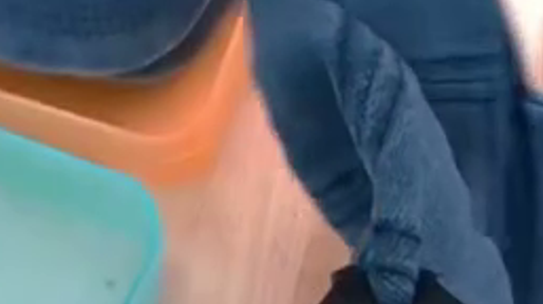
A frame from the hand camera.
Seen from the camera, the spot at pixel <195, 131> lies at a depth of 280 millimeters.
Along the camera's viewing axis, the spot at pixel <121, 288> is 269 millimeters out.
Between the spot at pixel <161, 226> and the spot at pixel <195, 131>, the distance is 40 millimeters.
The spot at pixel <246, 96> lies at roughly 299 millimeters from the camera.
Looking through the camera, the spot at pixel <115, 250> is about 273 millimeters away.
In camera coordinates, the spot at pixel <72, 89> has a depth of 288 millimeters.
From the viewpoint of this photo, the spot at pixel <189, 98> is 294 millimeters away.
